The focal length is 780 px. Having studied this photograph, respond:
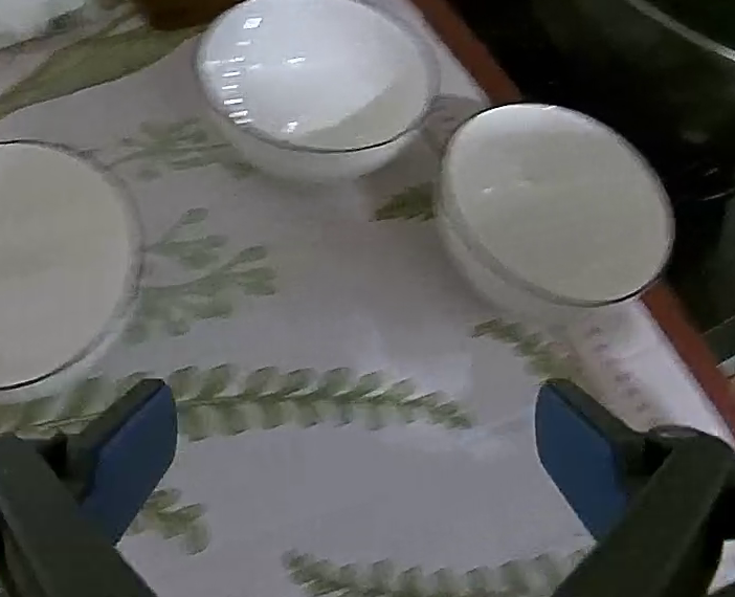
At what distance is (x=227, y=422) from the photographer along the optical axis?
0.339 m

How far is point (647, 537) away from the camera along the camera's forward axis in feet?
0.249

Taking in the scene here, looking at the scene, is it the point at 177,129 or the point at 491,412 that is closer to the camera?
the point at 491,412

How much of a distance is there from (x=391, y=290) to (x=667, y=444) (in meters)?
0.291

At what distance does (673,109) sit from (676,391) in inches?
6.48

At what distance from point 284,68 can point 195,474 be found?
22.2 centimetres

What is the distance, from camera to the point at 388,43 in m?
0.408

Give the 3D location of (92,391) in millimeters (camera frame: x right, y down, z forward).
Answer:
(-122, 43, 333)

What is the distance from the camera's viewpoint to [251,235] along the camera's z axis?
1.283 feet

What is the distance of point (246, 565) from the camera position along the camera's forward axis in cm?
30.9

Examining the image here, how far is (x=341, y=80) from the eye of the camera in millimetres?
422

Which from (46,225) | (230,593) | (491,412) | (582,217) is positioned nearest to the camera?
(230,593)

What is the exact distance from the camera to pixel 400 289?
1.282 feet

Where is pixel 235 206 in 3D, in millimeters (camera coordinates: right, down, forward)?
(-68, -47, 397)

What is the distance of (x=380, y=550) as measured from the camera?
1.059 feet

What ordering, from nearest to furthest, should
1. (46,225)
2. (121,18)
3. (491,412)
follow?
(46,225)
(491,412)
(121,18)

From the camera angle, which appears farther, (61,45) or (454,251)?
(61,45)

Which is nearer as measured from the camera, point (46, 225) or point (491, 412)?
point (46, 225)

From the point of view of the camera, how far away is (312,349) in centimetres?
36.5

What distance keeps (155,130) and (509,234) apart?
7.85 inches

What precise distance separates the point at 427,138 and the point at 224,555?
261 mm

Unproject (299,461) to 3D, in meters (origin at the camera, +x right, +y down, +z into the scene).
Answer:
(-0.029, 0.072, 0.336)

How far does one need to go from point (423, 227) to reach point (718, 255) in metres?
0.238
